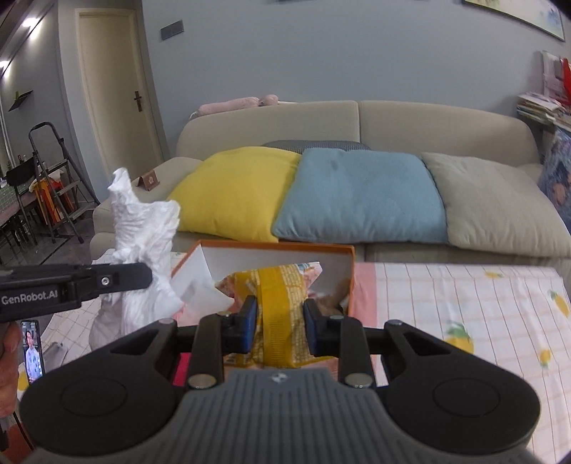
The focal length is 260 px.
Is there a beige sofa in view? Yes or no? Yes
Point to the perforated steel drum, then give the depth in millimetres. No perforated steel drum in view, so I can't say.
For this image, determine the depth of the yellow snack packet. About 127 mm.
how far away is point 69,140 from the camera in this shot Around 1693 mm.
What depth does the camera see point 212,137 at? It's about 1267 mm away.
